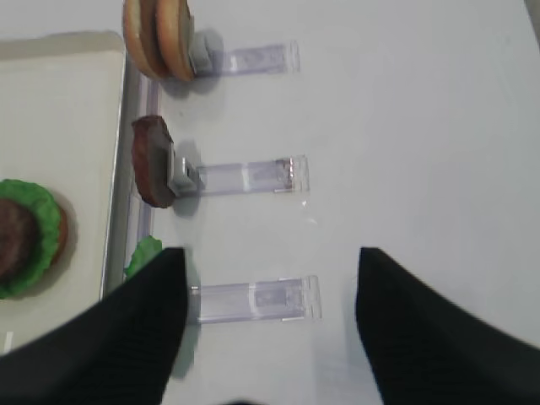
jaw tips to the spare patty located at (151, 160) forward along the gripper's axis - 9 inches.
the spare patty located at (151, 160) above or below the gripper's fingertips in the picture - Above.
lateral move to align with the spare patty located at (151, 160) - Left: 4 inches.
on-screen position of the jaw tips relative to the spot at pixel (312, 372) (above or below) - Above.
